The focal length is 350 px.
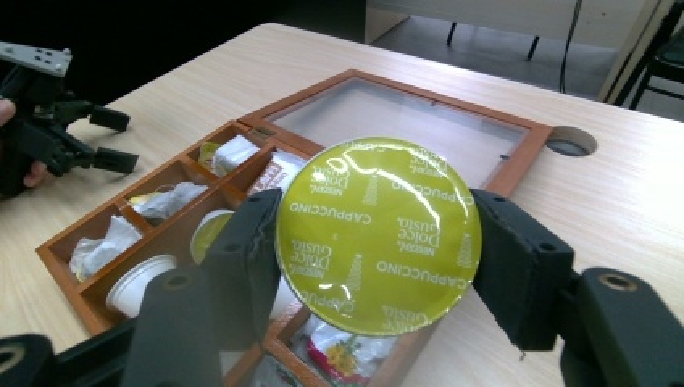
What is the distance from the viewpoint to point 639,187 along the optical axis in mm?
306

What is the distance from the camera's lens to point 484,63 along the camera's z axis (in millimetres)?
1760

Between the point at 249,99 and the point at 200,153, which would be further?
the point at 249,99

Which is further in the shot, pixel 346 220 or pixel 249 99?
pixel 249 99

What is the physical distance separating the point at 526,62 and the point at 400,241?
1982 mm

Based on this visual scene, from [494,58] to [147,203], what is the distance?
1.90m

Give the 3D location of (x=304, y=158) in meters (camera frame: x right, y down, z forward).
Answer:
(-0.032, -0.029, 0.300)

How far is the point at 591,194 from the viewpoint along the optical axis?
306 millimetres

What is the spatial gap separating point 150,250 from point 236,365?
0.12m

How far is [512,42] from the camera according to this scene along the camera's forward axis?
186.7 cm

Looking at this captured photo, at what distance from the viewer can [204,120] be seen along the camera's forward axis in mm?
461

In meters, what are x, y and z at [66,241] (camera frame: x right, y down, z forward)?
(-0.217, 0.038, 0.275)

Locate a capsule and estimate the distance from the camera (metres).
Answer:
(379, 218), 0.086 metres

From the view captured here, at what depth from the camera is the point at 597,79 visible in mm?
1563

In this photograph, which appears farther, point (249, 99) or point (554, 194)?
point (249, 99)

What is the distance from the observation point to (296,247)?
87mm

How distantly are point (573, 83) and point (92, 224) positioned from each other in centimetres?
186.3

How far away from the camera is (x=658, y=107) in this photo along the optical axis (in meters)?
1.43
